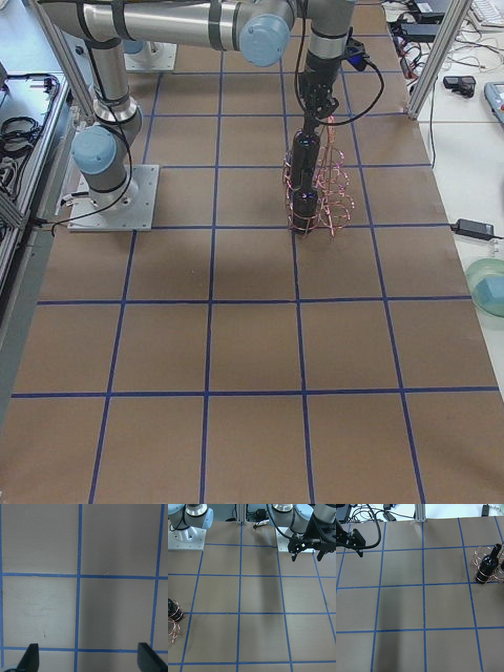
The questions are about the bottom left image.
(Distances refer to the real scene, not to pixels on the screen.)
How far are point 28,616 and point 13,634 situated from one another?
8.1 centimetres

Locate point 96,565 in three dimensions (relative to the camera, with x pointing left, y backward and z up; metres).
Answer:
(-0.038, -0.500, 0.068)

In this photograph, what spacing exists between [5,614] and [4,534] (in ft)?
0.812

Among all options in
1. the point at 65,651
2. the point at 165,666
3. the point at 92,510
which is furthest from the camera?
the point at 65,651

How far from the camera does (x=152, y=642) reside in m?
0.534

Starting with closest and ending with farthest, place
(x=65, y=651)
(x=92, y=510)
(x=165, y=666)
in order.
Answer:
(x=165, y=666), (x=92, y=510), (x=65, y=651)

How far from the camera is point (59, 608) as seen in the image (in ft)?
1.668

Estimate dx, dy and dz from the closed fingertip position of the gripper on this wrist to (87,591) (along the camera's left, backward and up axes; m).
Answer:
(-0.008, -0.346, 0.047)

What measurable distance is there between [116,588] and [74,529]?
0.730ft

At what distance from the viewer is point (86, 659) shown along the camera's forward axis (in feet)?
1.738

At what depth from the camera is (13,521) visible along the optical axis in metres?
0.474

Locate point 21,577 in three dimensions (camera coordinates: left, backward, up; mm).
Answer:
(194, -493, 32)

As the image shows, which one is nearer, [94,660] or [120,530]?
[120,530]

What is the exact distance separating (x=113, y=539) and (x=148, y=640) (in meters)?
0.337

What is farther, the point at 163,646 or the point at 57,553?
the point at 163,646

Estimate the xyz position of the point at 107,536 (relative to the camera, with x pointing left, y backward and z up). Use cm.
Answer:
(-7.2, -49.3, 15.5)

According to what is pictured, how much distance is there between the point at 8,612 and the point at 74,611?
209 mm

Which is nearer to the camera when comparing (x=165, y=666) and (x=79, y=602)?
(x=165, y=666)

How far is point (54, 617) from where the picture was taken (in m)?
0.511

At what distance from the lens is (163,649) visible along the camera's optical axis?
21.18 inches

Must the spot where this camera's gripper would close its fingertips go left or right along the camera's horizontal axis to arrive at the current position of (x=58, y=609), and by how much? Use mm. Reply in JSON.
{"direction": "left", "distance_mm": 84}

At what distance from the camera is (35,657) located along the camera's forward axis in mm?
133

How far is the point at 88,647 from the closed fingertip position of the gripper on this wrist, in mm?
390

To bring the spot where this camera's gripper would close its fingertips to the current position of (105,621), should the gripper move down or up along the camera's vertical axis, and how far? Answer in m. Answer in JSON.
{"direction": "down", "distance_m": 0.049}

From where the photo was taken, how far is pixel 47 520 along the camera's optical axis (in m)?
0.479

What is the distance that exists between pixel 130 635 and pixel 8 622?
39.0 centimetres

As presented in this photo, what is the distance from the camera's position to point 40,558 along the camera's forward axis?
490 millimetres
